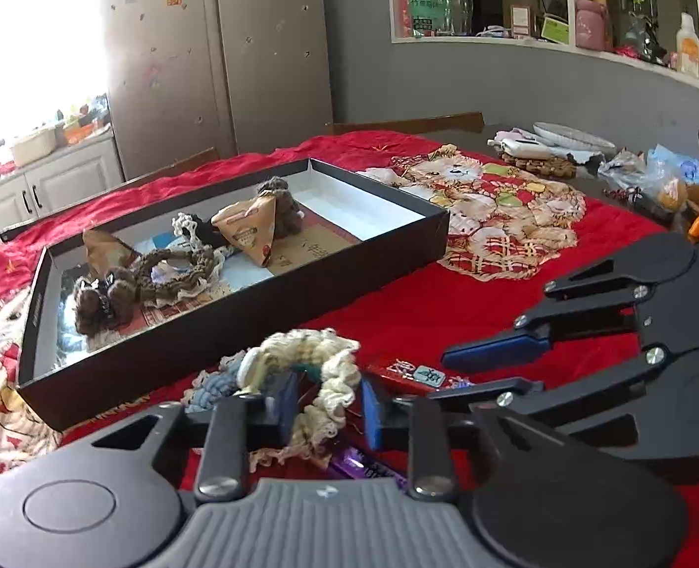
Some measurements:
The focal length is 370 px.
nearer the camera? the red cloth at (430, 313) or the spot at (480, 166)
red cloth at (430, 313)

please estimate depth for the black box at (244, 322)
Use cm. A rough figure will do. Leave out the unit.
21

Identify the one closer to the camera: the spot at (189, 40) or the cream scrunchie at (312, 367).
cream scrunchie at (312, 367)

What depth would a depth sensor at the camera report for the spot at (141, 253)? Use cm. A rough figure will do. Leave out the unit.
32

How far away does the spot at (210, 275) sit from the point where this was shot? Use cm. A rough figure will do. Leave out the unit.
27

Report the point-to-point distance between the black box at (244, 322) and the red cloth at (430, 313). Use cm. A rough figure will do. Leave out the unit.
12

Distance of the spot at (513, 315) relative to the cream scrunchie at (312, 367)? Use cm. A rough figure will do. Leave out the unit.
15

